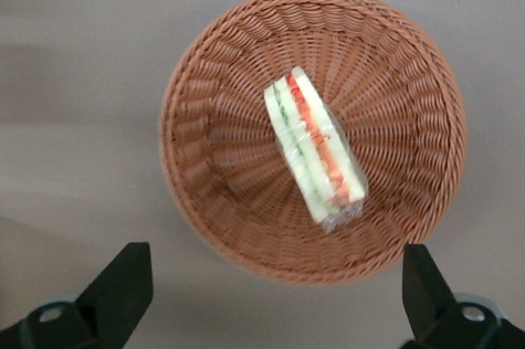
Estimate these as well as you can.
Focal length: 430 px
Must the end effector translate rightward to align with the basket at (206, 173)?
No
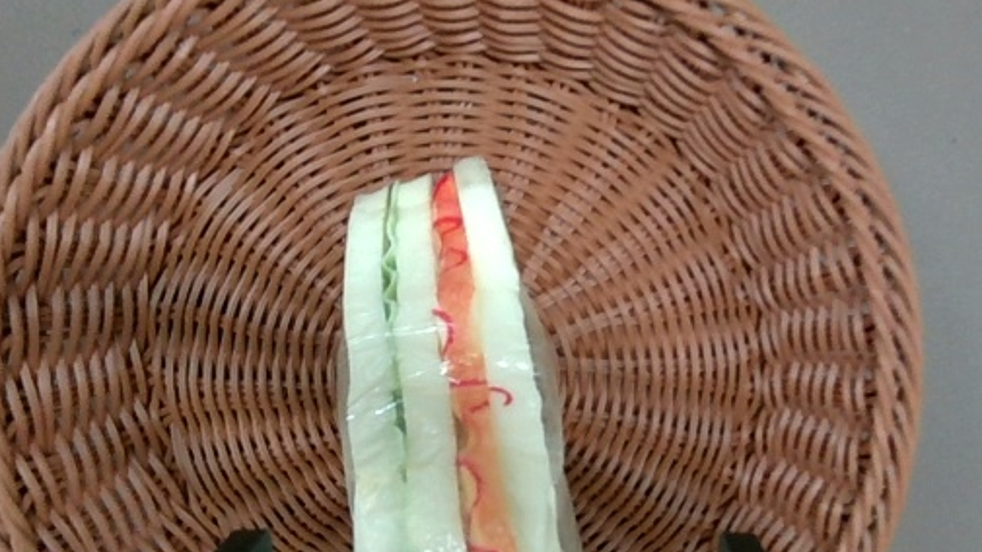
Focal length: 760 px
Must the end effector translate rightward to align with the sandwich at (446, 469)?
No
